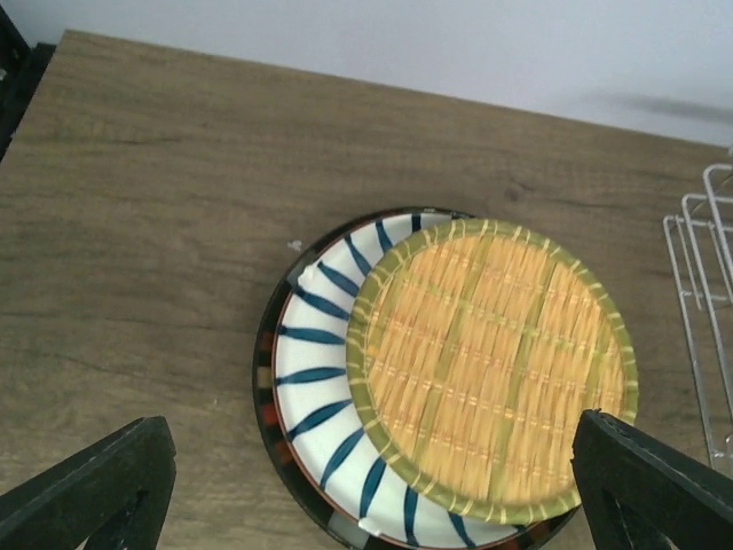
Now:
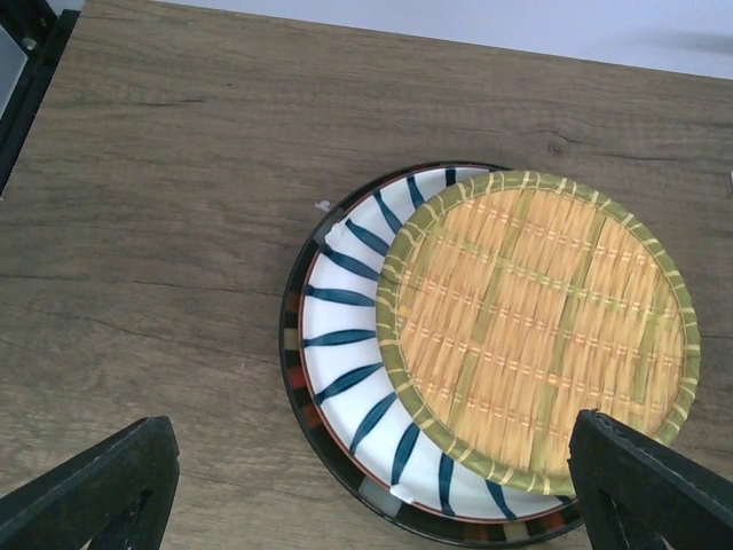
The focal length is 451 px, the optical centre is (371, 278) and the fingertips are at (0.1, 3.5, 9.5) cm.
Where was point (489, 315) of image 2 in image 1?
[451, 354]
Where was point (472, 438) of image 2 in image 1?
[435, 471]
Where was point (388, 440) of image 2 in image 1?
[356, 475]
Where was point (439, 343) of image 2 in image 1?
[405, 380]
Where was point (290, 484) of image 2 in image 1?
[261, 519]
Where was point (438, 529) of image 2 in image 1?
out of view
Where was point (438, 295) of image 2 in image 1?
[404, 334]
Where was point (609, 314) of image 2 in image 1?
[559, 352]
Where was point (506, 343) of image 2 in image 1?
[467, 380]
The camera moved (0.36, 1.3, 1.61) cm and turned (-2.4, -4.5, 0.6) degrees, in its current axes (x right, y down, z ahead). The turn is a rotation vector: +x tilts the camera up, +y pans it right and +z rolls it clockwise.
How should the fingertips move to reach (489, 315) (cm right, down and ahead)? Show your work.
Match in image 1: (451, 354)
Lens distortion: small
Without the rotation = (451, 354) rotated by (2.4, 4.5, -0.6) degrees = (488, 335)
Parallax in y = 335 - 315 = 20 px
Pixels from centre = 335 - 278 = 57 px
Depth = (focal length × move down - pixels from centre × move ahead) / parallax = (451 × 1.3 - 57 × 1.61) / 20 = (586.3 - 91.77) / 20 = 494.53 / 20 = 24.7 cm
Right of the camera = (x - centre x) × depth / focal length = (489 - 371) × 24.7 / 451 = 6.5 cm
Down from the camera = (y - centre y) × depth / focal length = (315 - 278) × 24.7 / 451 = 2.0 cm
From the fingertips = (right, down, depth) - fingertips = (6.5, 2.0, 24.7) - (0.1, 3.5, 9.5) = (6.4, -1.5, 15.2) cm
Would the fingertips close on that exact spot? no
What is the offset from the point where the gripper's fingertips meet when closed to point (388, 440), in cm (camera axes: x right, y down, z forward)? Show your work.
Match in image 1: (356, 475)
Lens distortion: small, but the point shifts too little to triangulate reliably
Depth ≈ 23.5 cm
Right of the camera = (x - centre x) × depth / focal length = (388 - 371) × 23.5 / 451 = 0.9 cm
Down from the camera = (y - centre y) × depth / focal length = (440 - 278) × 23.5 / 451 = 8.4 cm
From the fingertips = (right, down, depth) - fingertips = (0.9, 8.4, 23.5) - (0.1, 3.5, 9.5) = (0.8, 4.9, 14.0) cm
Would the fingertips close on that exact spot? no
